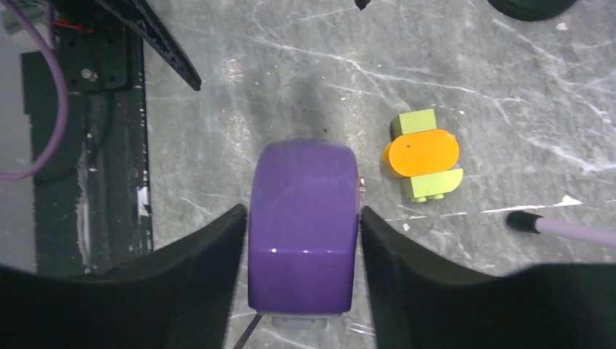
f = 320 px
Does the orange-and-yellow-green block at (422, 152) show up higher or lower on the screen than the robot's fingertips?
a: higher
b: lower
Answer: a: higher
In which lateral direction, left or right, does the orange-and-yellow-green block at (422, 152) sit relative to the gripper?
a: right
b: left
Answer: a: right
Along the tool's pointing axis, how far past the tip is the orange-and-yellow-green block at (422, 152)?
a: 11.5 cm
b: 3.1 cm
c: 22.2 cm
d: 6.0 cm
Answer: a: 11.5 cm
